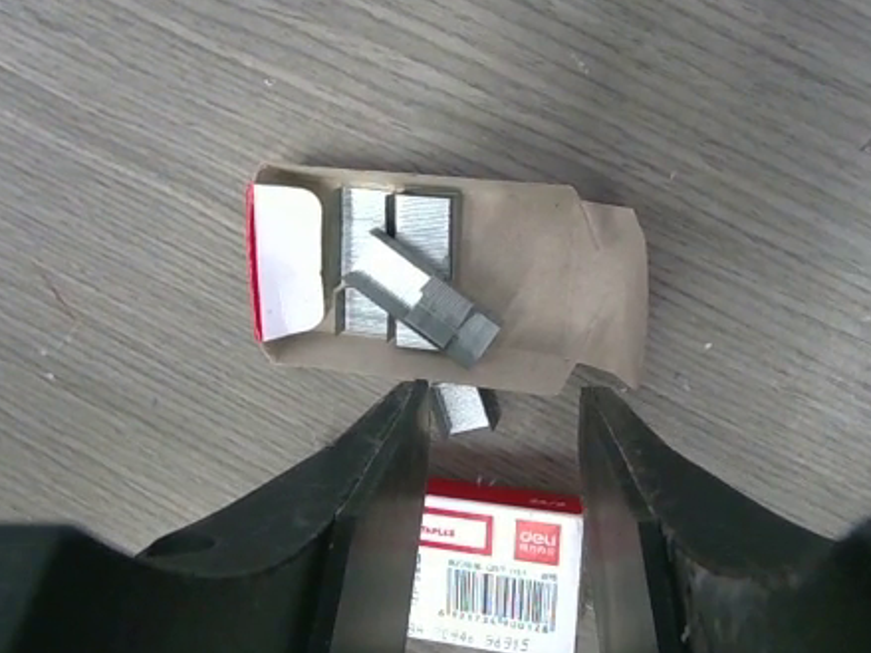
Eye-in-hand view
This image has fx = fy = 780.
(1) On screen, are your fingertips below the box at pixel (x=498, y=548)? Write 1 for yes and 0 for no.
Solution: 0
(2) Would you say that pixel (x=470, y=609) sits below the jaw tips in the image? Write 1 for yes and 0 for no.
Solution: 1
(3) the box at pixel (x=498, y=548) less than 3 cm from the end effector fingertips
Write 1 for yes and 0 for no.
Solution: 0
